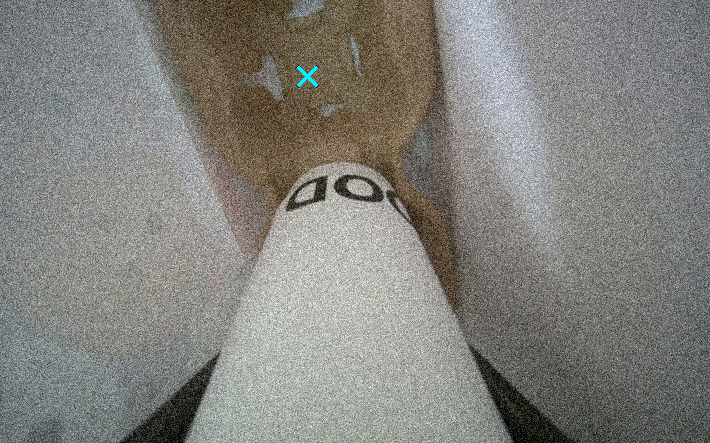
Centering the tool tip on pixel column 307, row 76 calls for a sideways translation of 1.7 centimeters to the left.
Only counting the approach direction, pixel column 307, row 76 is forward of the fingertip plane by 7.6 centimeters.
